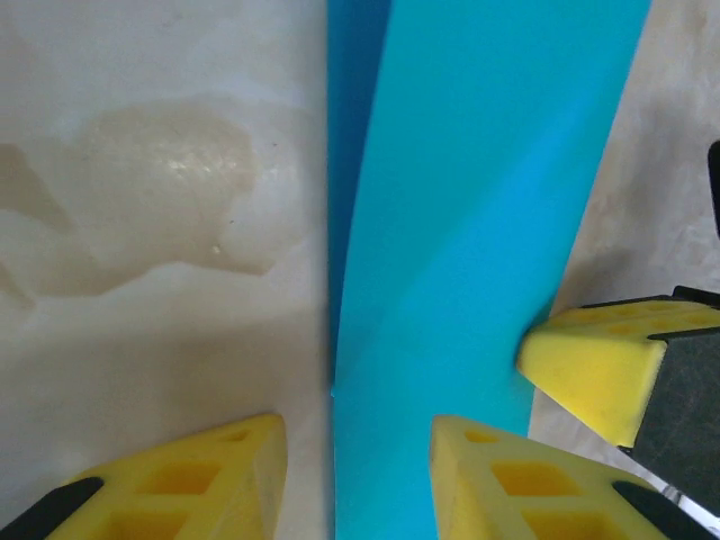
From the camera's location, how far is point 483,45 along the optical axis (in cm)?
9.4

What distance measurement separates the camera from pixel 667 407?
12.5 cm

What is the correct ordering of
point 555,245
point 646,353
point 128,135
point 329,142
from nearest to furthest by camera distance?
point 128,135, point 329,142, point 646,353, point 555,245

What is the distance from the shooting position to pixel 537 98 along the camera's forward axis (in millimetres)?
111

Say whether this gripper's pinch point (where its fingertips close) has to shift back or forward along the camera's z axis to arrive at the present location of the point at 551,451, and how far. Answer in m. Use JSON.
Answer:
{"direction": "back", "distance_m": 0.020}

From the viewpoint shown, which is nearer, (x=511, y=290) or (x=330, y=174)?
(x=330, y=174)

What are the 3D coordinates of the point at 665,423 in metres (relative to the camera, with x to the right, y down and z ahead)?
(0.090, 0.043, 0.125)

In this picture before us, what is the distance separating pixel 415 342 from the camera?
113 millimetres

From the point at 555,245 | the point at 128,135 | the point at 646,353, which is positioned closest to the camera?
the point at 128,135

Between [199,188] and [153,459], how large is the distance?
0.145 feet

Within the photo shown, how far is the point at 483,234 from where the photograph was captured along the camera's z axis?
11.7cm

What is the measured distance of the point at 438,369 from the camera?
12.3 centimetres

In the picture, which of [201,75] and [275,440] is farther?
[275,440]

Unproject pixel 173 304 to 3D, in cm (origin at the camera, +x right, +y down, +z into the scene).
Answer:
(-2.9, 0.5, 7.1)

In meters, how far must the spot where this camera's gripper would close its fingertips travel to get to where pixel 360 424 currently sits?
0.015

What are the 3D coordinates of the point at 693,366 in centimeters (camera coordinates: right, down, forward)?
(9.6, 2.6, 12.3)

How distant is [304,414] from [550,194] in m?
0.096

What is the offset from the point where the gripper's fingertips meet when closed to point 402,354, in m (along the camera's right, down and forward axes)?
(0.012, -0.014, 0.017)

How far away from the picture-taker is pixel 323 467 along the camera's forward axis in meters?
0.106

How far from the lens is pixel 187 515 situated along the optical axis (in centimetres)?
5.8

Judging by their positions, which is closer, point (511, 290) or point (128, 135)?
point (128, 135)

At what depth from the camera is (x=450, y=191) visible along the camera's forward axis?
0.104 meters

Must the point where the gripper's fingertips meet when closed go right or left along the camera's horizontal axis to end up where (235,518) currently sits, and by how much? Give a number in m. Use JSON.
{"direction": "left", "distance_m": 0.017}

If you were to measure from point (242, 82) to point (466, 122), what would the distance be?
0.053m

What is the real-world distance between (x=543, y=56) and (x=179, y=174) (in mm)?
92

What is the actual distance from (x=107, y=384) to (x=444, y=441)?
0.188ft
